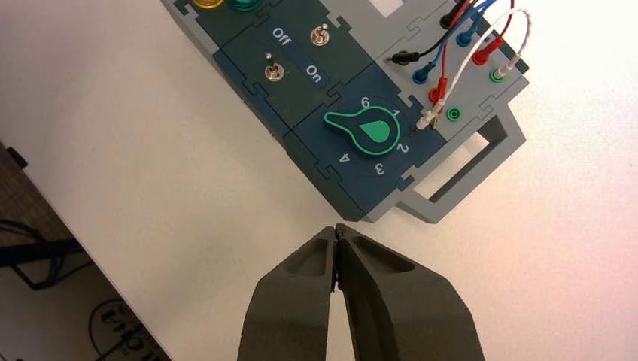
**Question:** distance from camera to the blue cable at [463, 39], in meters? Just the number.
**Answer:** 0.291

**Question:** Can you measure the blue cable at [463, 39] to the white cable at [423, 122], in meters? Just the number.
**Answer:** 0.098

